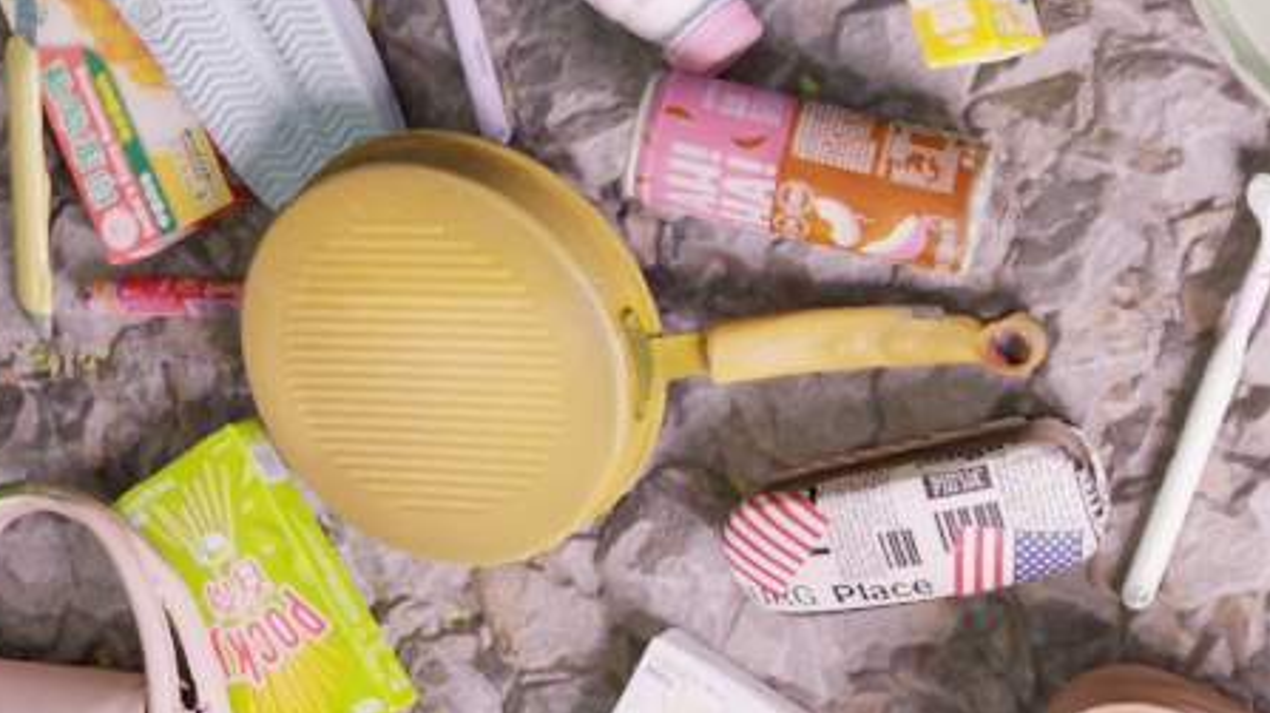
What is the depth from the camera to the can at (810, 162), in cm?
107.2
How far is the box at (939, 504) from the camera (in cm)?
108.3
